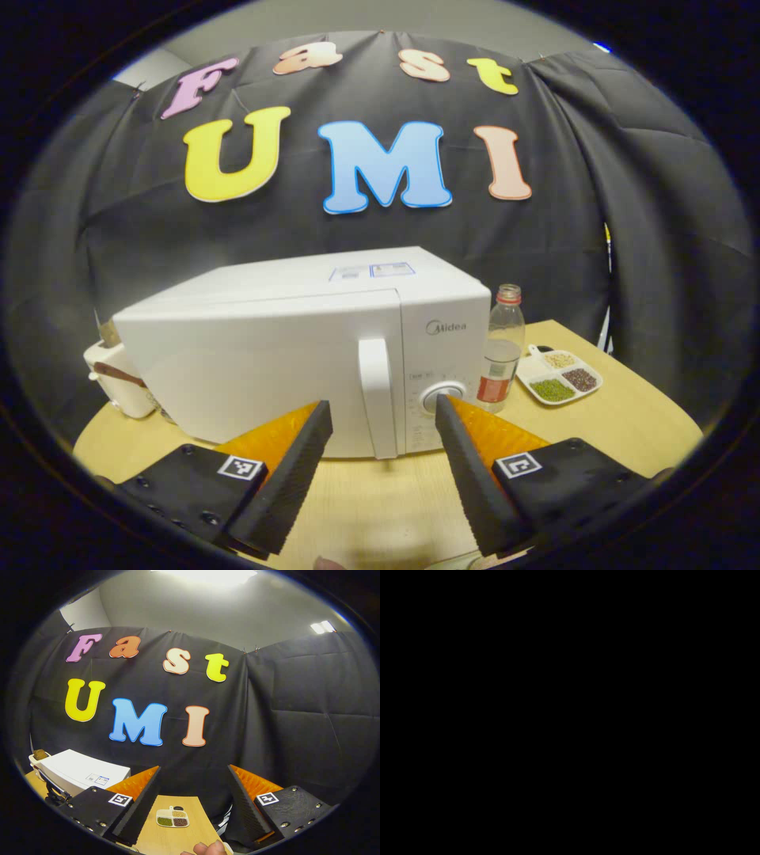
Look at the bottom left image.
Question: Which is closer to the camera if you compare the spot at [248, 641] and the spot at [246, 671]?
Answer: spot at [246, 671]

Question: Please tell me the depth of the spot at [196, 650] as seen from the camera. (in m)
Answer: 0.870

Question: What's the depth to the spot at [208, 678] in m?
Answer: 0.865

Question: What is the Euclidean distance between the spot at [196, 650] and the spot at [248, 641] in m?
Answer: 0.734

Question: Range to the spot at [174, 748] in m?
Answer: 0.743

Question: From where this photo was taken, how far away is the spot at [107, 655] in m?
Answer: 0.667

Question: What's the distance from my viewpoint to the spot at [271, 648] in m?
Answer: 0.700

